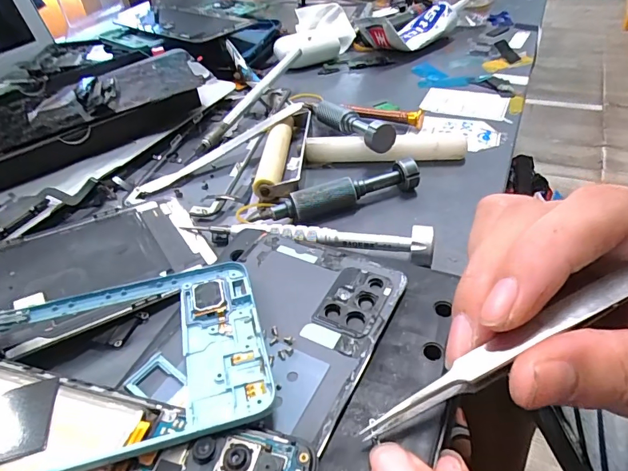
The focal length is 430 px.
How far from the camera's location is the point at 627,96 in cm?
173.6

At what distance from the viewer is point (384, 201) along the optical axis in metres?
0.241

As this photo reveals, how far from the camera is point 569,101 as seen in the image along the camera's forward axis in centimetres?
173.4

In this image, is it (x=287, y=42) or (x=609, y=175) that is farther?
(x=609, y=175)

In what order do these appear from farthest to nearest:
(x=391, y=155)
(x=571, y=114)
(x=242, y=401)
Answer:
(x=571, y=114)
(x=391, y=155)
(x=242, y=401)

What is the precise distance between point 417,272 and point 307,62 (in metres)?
0.278

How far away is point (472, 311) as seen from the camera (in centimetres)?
13.4

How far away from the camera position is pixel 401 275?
0.172 metres

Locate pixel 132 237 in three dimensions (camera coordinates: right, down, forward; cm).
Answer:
(-9.4, 0.1, 22.2)

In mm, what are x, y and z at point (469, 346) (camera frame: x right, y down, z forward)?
(48, 34, 132)

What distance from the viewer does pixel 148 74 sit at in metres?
0.321

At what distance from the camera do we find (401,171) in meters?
0.239

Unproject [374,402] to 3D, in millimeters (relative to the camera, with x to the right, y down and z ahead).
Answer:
(20, 54, 139)

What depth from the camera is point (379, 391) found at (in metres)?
0.142

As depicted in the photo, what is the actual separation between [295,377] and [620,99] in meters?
2.101

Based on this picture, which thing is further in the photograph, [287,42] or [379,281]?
[287,42]

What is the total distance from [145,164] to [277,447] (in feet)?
0.742

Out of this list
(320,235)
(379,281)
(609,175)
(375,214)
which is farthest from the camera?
(609,175)

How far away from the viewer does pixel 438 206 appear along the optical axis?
235mm

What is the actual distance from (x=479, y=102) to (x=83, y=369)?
30.5 centimetres

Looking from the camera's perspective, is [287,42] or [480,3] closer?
[287,42]

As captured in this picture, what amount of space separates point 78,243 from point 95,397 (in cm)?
10.5

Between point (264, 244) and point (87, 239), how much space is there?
0.096m
